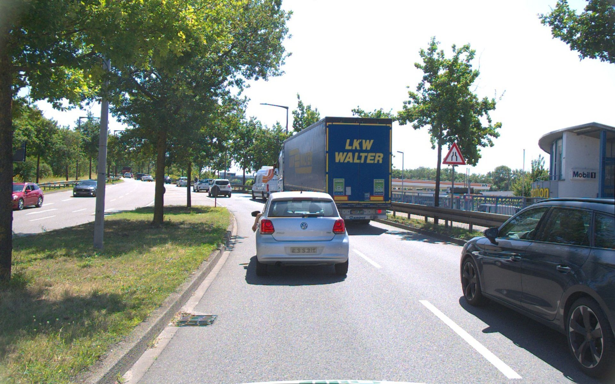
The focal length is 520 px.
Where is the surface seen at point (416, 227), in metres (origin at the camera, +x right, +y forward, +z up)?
(3.76, 18.68, -1.33)

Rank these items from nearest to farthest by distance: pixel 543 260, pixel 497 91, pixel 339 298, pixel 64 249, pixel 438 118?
pixel 543 260 < pixel 339 298 < pixel 64 249 < pixel 438 118 < pixel 497 91

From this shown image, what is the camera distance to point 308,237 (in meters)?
8.75

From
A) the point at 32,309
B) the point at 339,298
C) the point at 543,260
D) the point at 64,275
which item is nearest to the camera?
the point at 543,260

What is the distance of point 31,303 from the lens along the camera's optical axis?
20.2 feet

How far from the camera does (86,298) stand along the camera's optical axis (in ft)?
21.4

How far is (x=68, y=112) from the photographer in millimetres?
8836

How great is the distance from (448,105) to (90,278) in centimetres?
1365

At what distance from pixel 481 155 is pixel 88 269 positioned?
16.0 meters

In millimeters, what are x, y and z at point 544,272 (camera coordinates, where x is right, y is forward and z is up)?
(2310, 5157, -796)

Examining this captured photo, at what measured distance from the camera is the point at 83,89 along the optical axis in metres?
9.32

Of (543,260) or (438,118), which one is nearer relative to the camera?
(543,260)

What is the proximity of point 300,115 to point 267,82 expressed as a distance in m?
24.8

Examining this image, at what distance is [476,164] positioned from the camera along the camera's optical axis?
68.1 feet

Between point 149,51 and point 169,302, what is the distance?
3390mm

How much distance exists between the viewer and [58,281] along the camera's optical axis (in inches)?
297

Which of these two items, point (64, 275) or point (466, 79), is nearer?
point (64, 275)

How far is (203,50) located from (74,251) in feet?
19.4

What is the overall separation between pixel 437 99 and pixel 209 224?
9.46 m

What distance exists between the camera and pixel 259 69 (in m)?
15.8

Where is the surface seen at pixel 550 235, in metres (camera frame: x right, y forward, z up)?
(2.42, 5.25, -0.45)

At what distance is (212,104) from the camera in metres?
17.4

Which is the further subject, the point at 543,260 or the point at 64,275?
the point at 64,275
